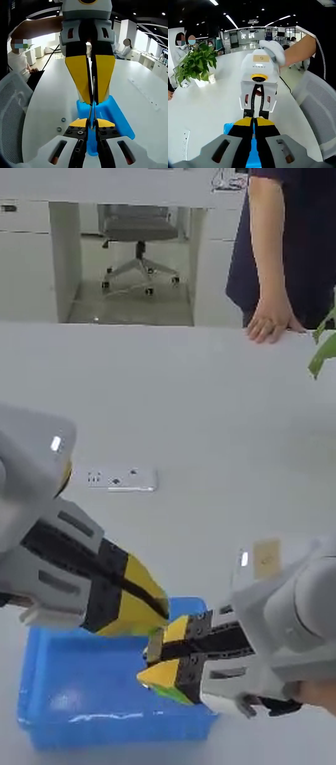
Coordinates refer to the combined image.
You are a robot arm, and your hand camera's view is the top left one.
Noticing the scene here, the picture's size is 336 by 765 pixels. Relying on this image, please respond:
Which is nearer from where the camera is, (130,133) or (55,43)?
(130,133)

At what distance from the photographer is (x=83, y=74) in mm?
67

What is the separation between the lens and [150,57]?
1981 mm

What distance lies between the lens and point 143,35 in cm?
271.7

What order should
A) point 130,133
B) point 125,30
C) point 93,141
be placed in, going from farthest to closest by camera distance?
point 125,30, point 93,141, point 130,133

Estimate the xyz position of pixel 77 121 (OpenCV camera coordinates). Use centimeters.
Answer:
(-1.0, 5.1, 9.1)

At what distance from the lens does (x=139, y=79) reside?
1.459ft

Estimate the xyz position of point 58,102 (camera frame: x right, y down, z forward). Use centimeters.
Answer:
(-10.5, 7.1, 28.1)

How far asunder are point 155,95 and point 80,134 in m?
0.499

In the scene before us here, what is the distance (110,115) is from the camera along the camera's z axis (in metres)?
0.227

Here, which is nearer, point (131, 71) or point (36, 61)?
point (131, 71)

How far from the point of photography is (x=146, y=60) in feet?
6.863

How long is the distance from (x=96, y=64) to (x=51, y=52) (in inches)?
190.40

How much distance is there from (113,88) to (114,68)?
27.1 centimetres

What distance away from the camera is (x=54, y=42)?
3605 millimetres

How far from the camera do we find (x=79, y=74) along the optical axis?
0.067m

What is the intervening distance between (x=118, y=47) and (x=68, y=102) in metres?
3.777

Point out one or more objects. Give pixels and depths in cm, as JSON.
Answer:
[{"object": "slim metal tweezers", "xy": [93, 100], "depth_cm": 6.9}]
